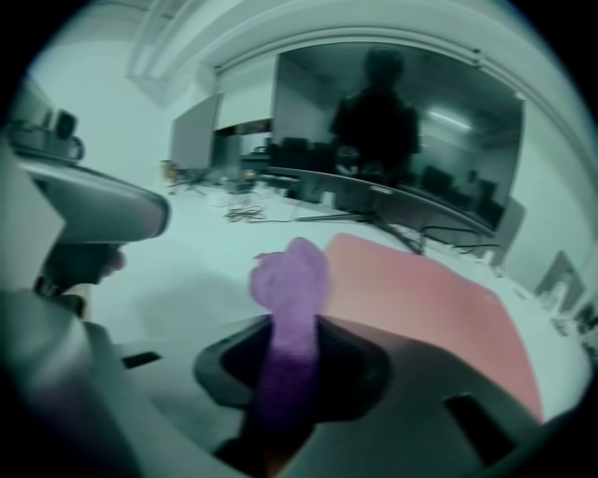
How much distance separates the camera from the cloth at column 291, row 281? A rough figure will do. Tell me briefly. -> 4 inches from the camera.
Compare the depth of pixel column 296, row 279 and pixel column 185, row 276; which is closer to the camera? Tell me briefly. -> Pixel column 296, row 279 sits closer.
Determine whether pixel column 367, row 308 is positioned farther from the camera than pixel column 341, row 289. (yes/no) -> no
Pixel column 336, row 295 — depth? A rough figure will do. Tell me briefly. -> That's 6 inches.
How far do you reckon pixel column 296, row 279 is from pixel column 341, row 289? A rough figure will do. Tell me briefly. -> Roughly 3 inches in a straight line.
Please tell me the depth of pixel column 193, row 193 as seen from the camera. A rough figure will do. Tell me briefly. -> Roughly 21 inches.
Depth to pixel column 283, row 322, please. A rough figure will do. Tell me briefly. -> The depth is 3 inches.
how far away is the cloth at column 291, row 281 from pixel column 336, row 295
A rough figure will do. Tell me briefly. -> Straight line: 3 inches.
